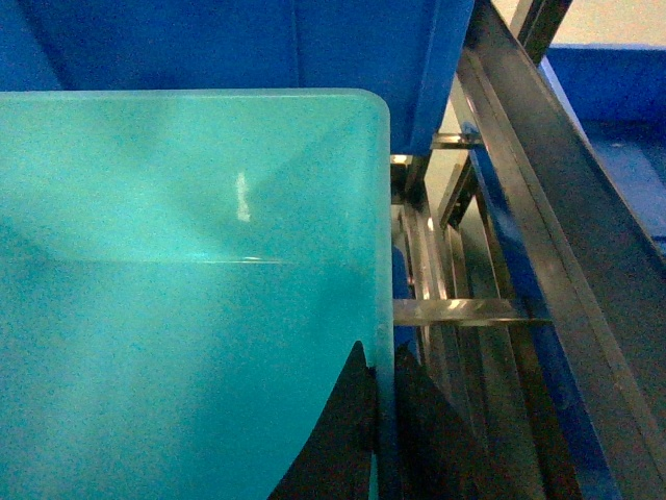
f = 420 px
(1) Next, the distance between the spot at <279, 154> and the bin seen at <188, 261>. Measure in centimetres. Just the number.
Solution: 9.2
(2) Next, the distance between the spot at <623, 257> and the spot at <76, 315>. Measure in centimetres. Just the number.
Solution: 32.8
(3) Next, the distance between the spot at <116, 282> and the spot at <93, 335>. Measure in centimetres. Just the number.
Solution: 3.0
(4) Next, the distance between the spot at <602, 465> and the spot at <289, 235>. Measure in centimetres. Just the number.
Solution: 21.5
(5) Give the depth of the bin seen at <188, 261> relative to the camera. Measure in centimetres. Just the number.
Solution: 22.9
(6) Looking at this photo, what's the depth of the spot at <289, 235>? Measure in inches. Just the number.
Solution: 8.4
